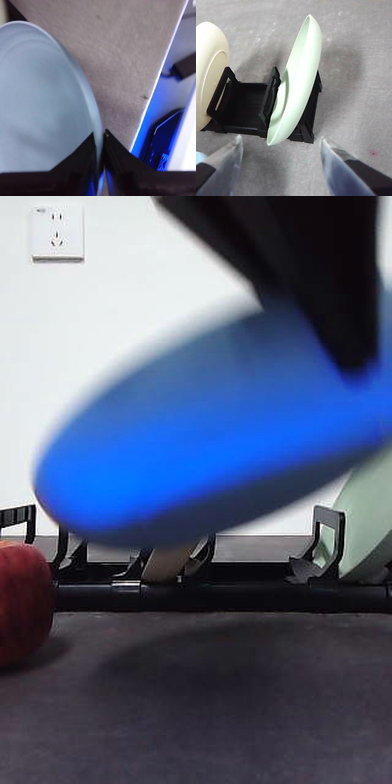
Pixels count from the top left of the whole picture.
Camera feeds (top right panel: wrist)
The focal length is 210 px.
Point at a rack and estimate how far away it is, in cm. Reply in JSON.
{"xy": [241, 108], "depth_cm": 43.6}
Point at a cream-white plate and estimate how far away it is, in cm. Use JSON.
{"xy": [199, 80], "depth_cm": 29.8}
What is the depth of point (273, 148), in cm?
37.4
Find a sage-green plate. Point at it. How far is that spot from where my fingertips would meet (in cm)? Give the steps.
Where the fingertips would meet: at (281, 143), depth ≈ 13.4 cm
Sage-green plate: at (299, 80), depth ≈ 22.6 cm
Forward = object depth − fingertip depth = 22.6 − 13.4 = 9.2 cm
Right of the fingertips ≈ 1.9 cm
Down from the fingertips ≈ -5.0 cm
Straight-line distance = √(forward² + right² + down²) = √(9.2² + 1.9² + (-5.0)²) = 10.6 cm
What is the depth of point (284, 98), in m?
0.40
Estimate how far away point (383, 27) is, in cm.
44.1
